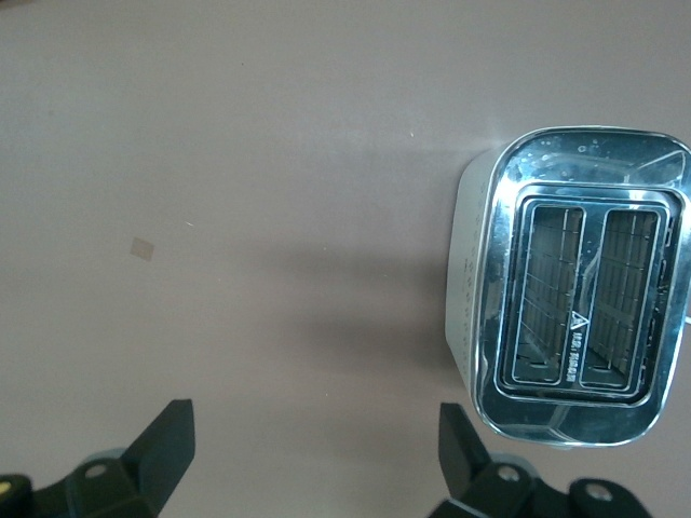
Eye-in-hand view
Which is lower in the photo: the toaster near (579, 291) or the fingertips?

The fingertips are lower in the photo.

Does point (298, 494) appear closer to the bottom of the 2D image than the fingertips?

Yes.

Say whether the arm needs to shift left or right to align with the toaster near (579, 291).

It's right for the toaster near (579, 291).

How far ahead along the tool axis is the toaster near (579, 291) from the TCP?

Still 15.3 centimetres.

